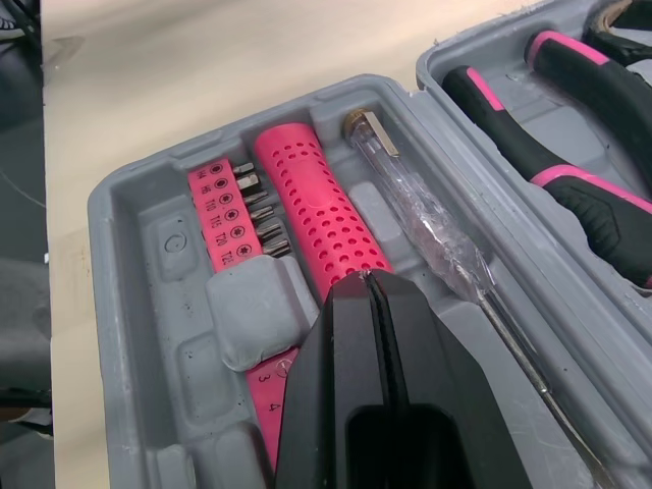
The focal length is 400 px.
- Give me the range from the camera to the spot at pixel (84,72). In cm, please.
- It's roughly 20.3 centimeters from the lens.
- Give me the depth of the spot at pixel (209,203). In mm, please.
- Roughly 128 millimeters.
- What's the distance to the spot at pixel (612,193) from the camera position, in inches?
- The spot at pixel (612,193) sits about 4.3 inches away.
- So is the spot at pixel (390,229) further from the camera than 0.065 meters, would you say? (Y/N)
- Y
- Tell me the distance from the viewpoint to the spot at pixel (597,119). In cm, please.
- It's about 13.3 centimeters away.
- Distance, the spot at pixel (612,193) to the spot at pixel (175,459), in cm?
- 13.2 centimeters
